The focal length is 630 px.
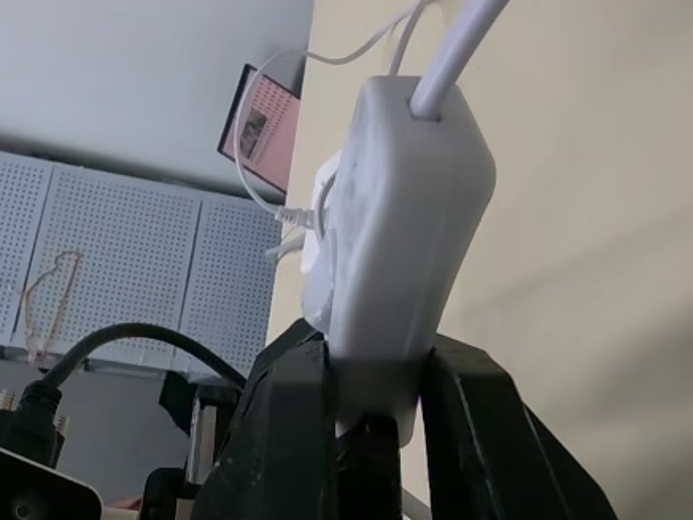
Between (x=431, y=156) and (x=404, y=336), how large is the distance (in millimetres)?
25

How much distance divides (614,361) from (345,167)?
13.0 centimetres

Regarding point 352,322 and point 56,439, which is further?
point 56,439

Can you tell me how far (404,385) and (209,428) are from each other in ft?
0.368

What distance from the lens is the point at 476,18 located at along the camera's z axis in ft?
0.220

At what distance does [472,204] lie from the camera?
7.4cm

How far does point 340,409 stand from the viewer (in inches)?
3.61

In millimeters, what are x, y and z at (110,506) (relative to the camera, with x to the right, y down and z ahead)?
(-69, 72, 174)

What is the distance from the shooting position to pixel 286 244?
22.99 inches

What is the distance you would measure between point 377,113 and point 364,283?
21mm

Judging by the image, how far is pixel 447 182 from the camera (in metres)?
0.072

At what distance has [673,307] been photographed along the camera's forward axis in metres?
0.169

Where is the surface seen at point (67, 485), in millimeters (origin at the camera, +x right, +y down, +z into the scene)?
(-76, 62, 162)

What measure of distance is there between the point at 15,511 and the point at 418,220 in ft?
0.444

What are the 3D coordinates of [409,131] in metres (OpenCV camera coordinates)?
(0.007, -0.015, 0.074)

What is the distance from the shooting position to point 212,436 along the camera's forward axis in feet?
0.595

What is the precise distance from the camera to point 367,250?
7.6cm

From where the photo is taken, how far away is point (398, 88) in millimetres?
82
